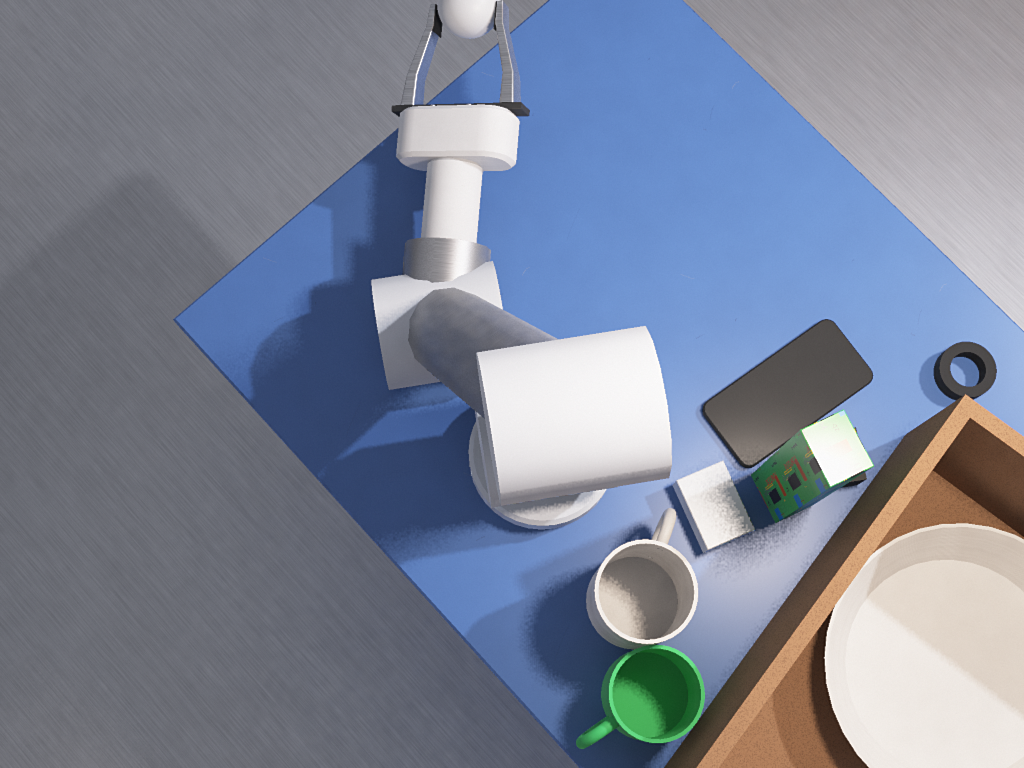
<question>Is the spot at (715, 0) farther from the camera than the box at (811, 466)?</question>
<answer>Yes</answer>
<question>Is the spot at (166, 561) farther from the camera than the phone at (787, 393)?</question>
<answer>Yes</answer>
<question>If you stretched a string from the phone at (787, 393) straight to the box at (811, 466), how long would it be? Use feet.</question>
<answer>0.7</answer>
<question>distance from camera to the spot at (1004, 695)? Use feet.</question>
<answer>4.1</answer>
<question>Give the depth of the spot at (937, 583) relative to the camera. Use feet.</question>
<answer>4.2</answer>
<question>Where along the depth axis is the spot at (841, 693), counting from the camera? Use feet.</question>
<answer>4.0</answer>
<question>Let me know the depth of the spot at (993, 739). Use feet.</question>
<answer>4.1</answer>
